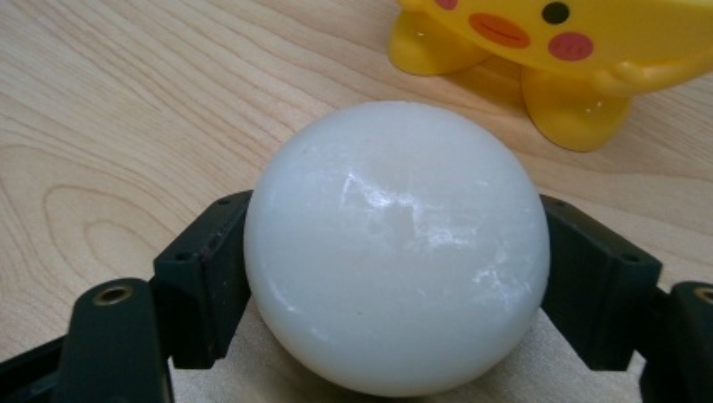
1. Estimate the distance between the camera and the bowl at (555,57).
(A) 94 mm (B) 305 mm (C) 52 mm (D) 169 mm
A
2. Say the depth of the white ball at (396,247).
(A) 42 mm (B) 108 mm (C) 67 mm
C
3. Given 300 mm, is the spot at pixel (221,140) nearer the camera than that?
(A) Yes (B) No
A
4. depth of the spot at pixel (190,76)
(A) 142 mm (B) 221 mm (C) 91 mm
A
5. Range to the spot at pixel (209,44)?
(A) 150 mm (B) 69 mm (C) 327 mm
A
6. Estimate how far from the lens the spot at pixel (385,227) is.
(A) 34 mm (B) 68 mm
B
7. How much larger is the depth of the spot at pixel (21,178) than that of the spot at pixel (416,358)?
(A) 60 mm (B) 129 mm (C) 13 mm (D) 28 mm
A
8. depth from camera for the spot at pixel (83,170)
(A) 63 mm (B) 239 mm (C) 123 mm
C
